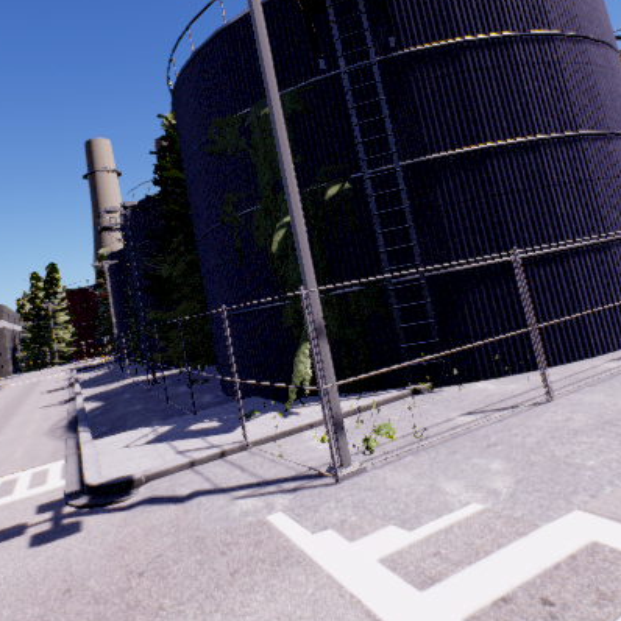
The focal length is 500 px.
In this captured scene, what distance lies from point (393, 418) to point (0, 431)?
19.1 m

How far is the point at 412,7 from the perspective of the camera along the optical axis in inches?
515

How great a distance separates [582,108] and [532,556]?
1313 cm

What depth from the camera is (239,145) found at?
15.4 m

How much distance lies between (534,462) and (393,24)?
1163 centimetres

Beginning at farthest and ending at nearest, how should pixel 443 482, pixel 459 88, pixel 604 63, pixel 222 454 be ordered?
pixel 604 63 > pixel 459 88 > pixel 222 454 > pixel 443 482

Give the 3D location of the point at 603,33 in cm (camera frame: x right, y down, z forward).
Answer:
(948, -901, 1518)

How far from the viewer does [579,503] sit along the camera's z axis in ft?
21.5

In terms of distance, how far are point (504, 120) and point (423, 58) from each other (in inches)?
112

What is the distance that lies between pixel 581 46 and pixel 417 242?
816 centimetres

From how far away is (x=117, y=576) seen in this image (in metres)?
7.09

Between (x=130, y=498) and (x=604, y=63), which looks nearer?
(x=130, y=498)

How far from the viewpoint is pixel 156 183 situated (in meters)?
27.7

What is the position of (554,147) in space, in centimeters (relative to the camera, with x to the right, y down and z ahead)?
(683, -462, 1354)

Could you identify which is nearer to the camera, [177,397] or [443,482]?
[443,482]

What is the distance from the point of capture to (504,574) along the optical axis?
18.0 ft

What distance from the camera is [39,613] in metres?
6.54

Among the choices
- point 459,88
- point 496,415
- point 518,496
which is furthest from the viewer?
point 459,88

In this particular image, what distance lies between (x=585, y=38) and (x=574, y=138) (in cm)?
361

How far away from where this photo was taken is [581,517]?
20.5 ft

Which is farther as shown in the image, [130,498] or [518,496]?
[130,498]

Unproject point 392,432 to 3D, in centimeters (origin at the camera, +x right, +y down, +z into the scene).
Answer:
(158, 226, 1013)

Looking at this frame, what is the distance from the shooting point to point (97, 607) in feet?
21.1
